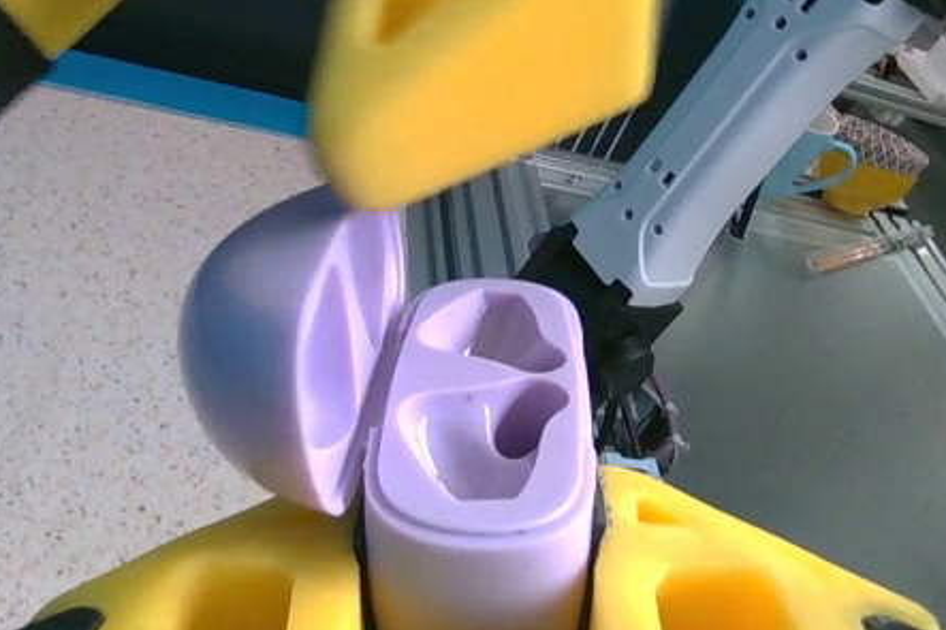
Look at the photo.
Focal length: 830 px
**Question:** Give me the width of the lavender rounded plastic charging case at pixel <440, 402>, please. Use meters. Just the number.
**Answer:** 0.045

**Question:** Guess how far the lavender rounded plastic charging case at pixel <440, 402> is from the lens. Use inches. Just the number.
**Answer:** 3.0

